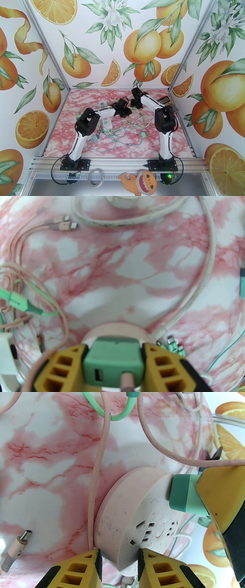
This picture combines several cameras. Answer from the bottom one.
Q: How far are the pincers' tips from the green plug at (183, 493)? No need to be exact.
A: 3 inches from the fingertips.
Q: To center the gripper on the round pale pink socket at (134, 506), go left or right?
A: Right, that's it.
